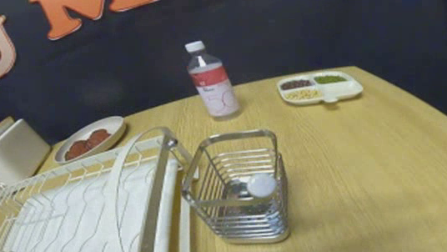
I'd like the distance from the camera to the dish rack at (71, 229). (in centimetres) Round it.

Roughly 33 cm from the viewpoint.

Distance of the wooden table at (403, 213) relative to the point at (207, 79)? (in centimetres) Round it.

The distance is about 37 cm.

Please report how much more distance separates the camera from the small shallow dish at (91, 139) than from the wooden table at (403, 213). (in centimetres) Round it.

The small shallow dish at (91, 139) is farther by 37 cm.

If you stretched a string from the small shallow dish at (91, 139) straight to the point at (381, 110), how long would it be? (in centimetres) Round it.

I get 60 cm.

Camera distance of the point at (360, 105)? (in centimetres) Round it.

Looks like 44 cm.

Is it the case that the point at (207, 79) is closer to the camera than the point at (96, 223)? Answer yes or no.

No.

